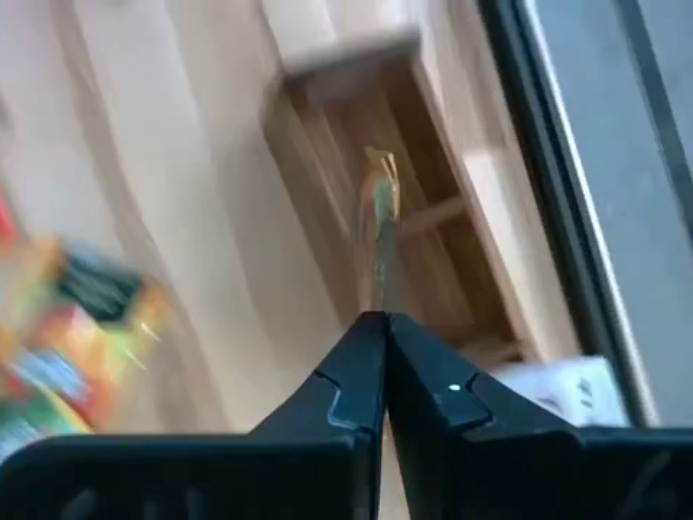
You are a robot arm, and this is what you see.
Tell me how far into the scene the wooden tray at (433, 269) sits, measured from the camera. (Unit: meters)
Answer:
0.270
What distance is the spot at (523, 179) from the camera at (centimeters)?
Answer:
29.5
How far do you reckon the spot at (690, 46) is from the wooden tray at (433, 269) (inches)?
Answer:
69.6
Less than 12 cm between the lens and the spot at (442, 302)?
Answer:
No.
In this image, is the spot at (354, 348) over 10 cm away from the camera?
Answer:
No.
